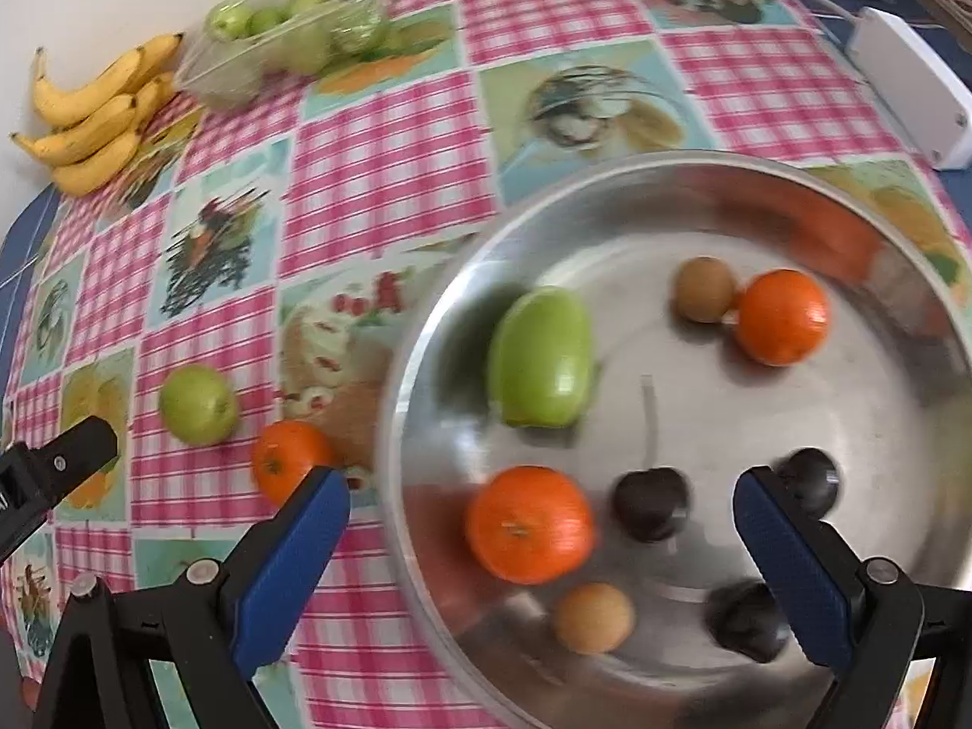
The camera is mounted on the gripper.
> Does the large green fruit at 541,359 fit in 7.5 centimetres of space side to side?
Yes
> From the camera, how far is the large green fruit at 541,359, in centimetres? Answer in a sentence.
From the lens, the large green fruit at 541,359 is about 15.7 centimetres away.
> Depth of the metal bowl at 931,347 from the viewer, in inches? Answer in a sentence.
The camera sees the metal bowl at 931,347 at a depth of 5.8 inches.
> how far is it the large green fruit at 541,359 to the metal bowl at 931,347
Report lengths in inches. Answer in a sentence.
distance from the large green fruit at 541,359 to the metal bowl at 931,347 is roughly 6.3 inches
